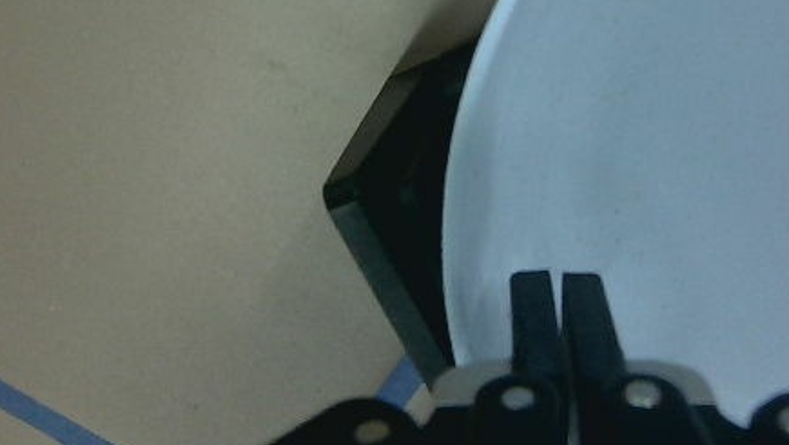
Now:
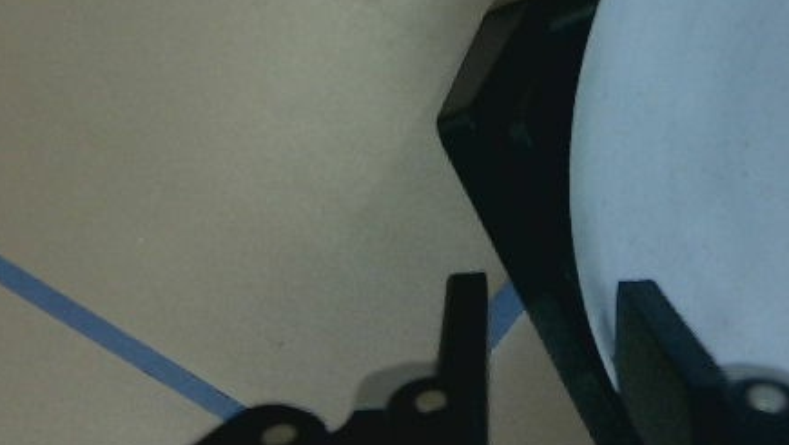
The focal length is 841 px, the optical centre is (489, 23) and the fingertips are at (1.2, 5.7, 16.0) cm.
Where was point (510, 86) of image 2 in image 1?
[397, 152]
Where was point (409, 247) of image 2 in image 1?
[321, 307]
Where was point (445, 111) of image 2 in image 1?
[331, 179]
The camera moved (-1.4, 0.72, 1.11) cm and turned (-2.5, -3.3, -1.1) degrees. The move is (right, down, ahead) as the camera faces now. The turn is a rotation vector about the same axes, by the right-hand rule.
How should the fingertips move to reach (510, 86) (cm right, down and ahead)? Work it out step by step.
In image 1: (397, 152)
Lens distortion: small
Corrected for the turn = (397, 152) rotated by (2.5, 3.3, 1.1) degrees = (444, 113)
Shift in x = 444 - 510 = -66 px
Pixels from centre = 444 - 489 = -45 px
Depth = (focal length · move right - pixels from centre · move ahead) / shift = (841 · (-1.4) - (-45) · 1.11) / (-66) = (-1177.4 - (-49.95)) / (-66) = -1127.45 / (-66) = 17.1 cm
Right of the camera = (x - centre x) · depth / focal length = (510 - 489) · 17.1 / 841 = 0.4 cm
Down from the camera = (y - centre y) · depth / focal length = (86 - 23) · 17.1 / 841 = 1.3 cm
From the fingertips = (right, down, depth) - fingertips = (0.4, 1.3, 17.1) - (1.2, 5.7, 16.0) = (-0.8, -4.4, 1.1) cm
If I closed now, would that point be between the fingertips? no
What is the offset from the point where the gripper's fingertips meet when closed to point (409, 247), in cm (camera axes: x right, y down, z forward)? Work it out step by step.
In image 1: (321, 307)
Lens distortion: small
Corrected for the turn = (321, 307) rotated by (2.5, 3.3, 1.1) degrees = (368, 261)
Shift in x = 368 - 409 = -41 px
Pixels from centre = 368 - 489 = -121 px
Depth = (focal length · move right - pixels from centre · move ahead) / shift = (841 · (-1.4) - (-121) · 1.11) / (-41) = (-1177.4 - (-134.31)) / (-41) = -1043.09 / (-41) = 25.4 cm
Right of the camera = (x - centre x) · depth / focal length = (409 - 489) · 25.4 / 841 = -2.4 cm
Down from the camera = (y - centre y) · depth / focal length = (247 - 23) · 25.4 / 841 = 6.8 cm
From the fingertips = (right, down, depth) - fingertips = (-2.4, 6.8, 25.4) - (1.2, 5.7, 16.0) = (-3.6, 1.1, 9.4) cm
If I closed now, would that point be between the fingertips? no
